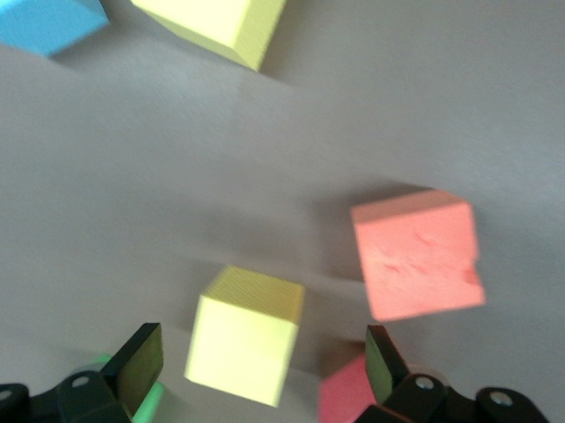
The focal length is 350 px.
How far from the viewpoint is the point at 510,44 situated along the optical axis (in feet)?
0.718

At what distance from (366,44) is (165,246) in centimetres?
21.1

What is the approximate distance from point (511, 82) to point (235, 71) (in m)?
0.184

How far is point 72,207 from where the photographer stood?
0.933ft

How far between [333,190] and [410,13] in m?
0.126

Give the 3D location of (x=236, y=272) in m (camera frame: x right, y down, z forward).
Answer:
(-0.035, 0.046, 0.264)

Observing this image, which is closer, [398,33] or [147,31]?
[398,33]

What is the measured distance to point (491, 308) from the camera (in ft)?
0.826

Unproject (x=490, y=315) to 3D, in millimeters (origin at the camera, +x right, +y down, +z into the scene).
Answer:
(154, 77, 253)

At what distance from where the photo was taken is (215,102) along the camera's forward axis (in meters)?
0.252

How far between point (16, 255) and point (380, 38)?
34.1cm

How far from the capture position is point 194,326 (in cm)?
28.9

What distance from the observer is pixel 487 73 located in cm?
22.4

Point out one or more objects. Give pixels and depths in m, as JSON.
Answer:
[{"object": "orange block", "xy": [417, 257], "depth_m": 0.195}]

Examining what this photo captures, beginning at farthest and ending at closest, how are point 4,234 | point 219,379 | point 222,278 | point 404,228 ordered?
point 4,234 → point 222,278 → point 219,379 → point 404,228

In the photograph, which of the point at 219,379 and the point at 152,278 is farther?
the point at 152,278

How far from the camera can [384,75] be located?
0.233 meters

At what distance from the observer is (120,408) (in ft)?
0.282
